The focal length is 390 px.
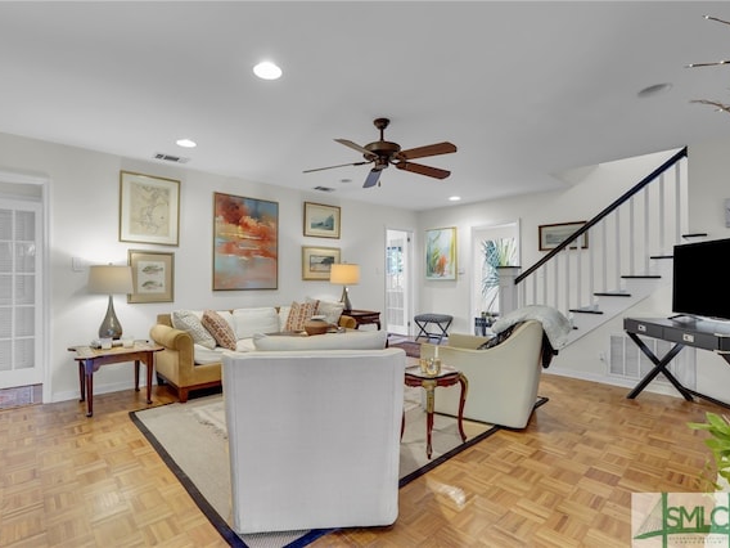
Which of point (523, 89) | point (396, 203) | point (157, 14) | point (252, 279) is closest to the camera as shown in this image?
point (157, 14)

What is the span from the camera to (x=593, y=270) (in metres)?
4.70

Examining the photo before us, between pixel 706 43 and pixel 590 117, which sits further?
pixel 590 117

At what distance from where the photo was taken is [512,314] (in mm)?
3299

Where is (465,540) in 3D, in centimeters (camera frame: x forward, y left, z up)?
(180, -46, -123)

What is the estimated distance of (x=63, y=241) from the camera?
11.9 feet

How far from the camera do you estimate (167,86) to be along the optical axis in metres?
2.57

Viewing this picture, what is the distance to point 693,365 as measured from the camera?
154 inches

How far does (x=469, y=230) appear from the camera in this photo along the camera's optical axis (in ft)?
21.7

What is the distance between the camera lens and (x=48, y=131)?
3310mm

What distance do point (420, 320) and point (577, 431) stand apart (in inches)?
147

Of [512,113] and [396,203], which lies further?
[396,203]

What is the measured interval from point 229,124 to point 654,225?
4.70 metres

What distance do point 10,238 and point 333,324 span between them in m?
3.51

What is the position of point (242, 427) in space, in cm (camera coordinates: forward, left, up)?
(166, 54, -67)

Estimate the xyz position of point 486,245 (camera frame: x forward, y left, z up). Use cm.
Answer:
(659, -204, 49)

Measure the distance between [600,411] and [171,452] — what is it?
11.8ft

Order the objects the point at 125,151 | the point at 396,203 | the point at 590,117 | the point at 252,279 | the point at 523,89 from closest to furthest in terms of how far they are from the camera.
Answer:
the point at 523,89 → the point at 590,117 → the point at 125,151 → the point at 252,279 → the point at 396,203

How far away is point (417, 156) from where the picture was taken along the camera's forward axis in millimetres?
2825

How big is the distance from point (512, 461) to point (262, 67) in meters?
2.97

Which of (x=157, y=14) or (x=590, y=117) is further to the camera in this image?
(x=590, y=117)

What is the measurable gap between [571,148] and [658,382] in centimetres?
261

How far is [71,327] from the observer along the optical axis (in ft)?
12.1
